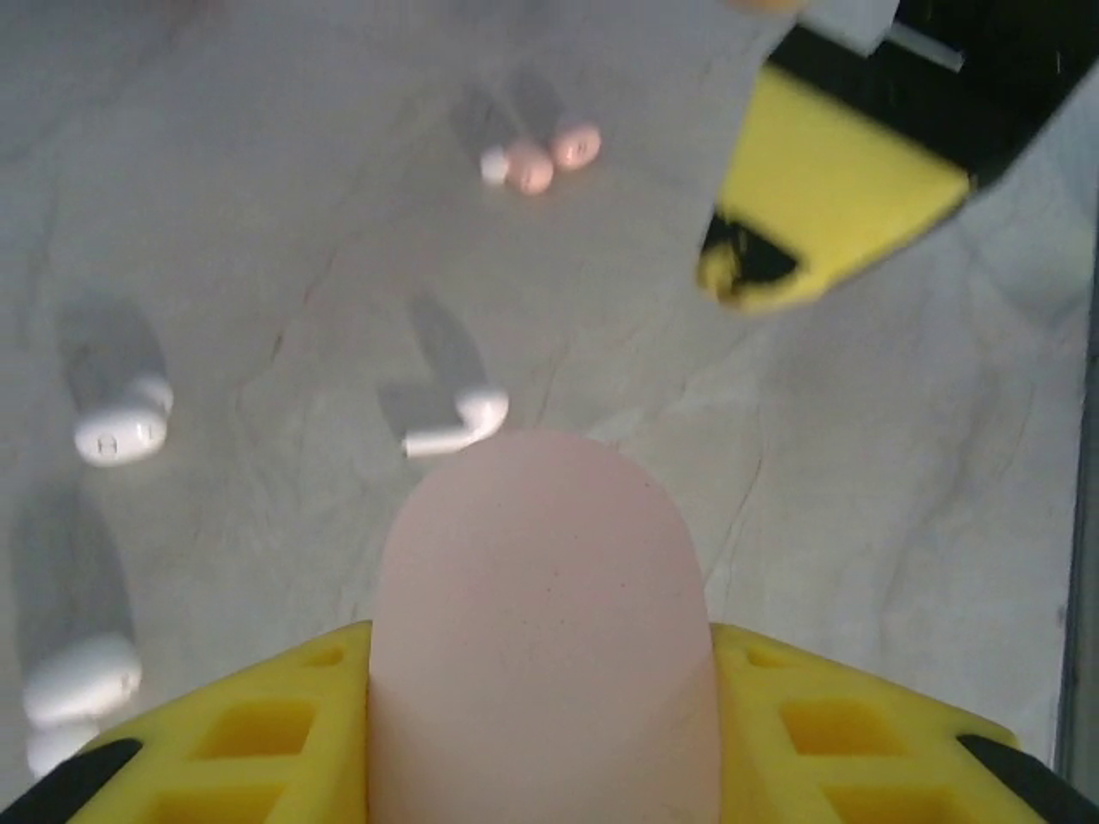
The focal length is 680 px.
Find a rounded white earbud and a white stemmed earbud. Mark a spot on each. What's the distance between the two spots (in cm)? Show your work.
Rounded white earbud: pixel (90, 678), depth ≈ 13.8 cm
White stemmed earbud: pixel (483, 407), depth ≈ 18.9 cm
Gap across the image ≈ 9.6 cm
Depth gap = 18.9 - 13.8 = 5.1 cm
Distance = √(gap across the image² + depth gap²) = √(9.6² + 5.1²) = 10.9 cm
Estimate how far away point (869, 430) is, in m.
0.21
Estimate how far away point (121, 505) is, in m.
0.17
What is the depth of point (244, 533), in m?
0.17
